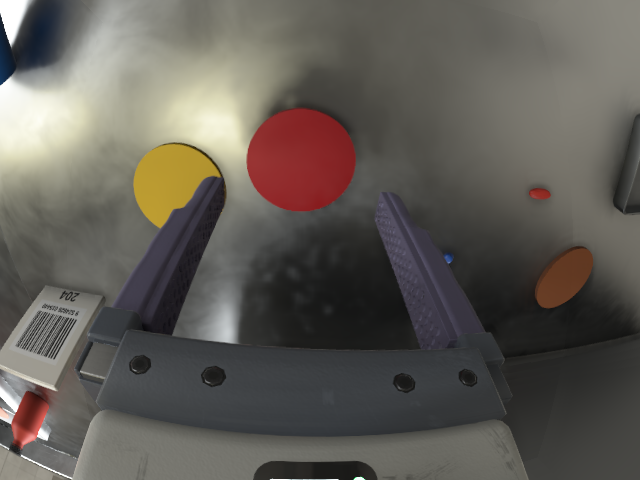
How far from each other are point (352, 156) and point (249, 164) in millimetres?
72

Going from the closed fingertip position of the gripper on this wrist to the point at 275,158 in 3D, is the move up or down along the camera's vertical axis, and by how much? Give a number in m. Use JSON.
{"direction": "up", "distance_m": 0.033}

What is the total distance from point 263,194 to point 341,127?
7.3cm

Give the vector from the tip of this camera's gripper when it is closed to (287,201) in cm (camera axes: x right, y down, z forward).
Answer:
(-1.4, -0.6, 6.5)

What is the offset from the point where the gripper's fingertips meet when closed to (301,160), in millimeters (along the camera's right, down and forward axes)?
(-3, -32, 48)

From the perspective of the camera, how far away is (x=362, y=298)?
298mm

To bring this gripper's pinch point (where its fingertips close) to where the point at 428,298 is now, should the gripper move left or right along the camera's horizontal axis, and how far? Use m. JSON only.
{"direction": "right", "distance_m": 0.045}

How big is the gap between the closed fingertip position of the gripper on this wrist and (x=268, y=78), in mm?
90

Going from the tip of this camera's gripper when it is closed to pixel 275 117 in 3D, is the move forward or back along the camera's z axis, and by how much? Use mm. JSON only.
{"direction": "forward", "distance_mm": 32}

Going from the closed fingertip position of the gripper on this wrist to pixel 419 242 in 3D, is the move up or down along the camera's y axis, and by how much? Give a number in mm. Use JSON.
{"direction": "down", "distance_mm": 23}

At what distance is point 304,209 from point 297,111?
73 mm

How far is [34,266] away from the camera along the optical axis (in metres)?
0.261

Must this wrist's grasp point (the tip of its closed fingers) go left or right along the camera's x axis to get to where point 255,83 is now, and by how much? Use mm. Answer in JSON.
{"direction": "left", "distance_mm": 33}

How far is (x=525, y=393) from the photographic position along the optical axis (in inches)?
11.84

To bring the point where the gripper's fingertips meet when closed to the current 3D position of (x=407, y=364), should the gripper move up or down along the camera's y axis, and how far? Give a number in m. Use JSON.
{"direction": "down", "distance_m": 0.048}

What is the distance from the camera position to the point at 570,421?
260 millimetres

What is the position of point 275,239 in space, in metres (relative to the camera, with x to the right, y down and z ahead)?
(-0.036, 0.000, 0.258)

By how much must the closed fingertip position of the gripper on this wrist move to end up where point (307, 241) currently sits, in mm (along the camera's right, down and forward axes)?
(-1, 23, 94)

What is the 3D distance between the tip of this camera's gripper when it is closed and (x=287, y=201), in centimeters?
6.7

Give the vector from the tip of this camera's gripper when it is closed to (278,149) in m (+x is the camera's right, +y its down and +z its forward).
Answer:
(-0.018, -0.039, 0.043)
